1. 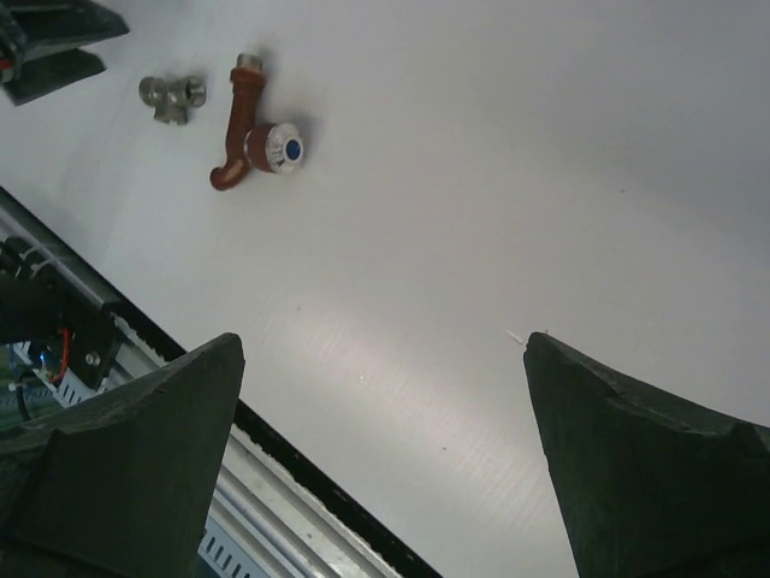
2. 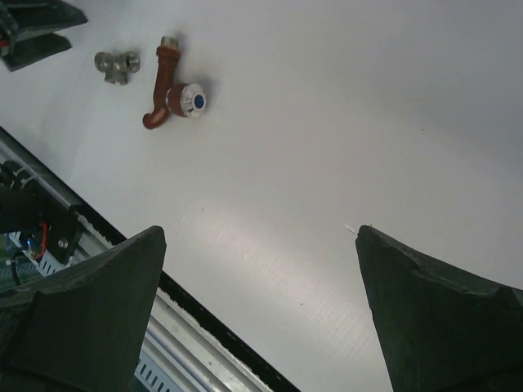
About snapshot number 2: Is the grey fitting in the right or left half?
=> left
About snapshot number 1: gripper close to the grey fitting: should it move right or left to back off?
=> right
